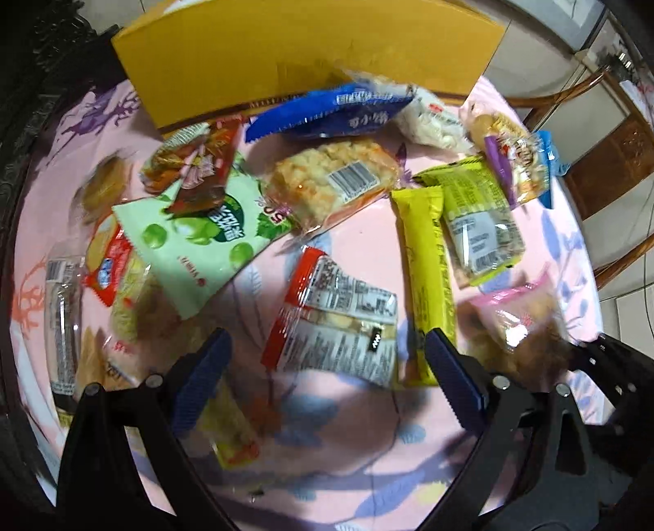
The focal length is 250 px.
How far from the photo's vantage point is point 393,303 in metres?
0.12

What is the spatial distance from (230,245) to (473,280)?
0.16m

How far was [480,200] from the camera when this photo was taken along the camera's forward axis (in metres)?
0.16

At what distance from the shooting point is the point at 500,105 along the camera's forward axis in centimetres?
23.4

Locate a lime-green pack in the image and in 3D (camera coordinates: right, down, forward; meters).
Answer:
(474,217), at (0.105, -0.031, 0.155)

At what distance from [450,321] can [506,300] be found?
0.135 ft

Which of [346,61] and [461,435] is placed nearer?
[461,435]

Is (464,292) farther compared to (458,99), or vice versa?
(458,99)

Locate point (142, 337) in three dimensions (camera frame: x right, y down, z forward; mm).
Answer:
(-117, 49, 123)

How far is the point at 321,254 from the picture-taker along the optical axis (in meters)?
0.14

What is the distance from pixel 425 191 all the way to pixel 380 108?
6.7 cm

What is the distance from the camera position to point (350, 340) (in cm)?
11.9

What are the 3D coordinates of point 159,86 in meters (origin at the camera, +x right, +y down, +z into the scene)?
(-0.128, -0.133, 0.125)

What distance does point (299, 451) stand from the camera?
121 mm

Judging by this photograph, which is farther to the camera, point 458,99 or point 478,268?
point 458,99

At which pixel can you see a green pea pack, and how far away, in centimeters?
[196,245], 12.2 centimeters

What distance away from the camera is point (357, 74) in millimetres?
147

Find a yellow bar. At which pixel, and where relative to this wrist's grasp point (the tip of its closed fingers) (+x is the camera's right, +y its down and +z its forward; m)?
[425, 278], offset (0.058, -0.024, 0.009)

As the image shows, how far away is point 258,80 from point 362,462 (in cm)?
28.2

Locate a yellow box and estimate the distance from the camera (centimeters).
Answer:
(311,53), 14.2 centimeters

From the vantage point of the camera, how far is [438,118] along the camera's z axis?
0.522 ft
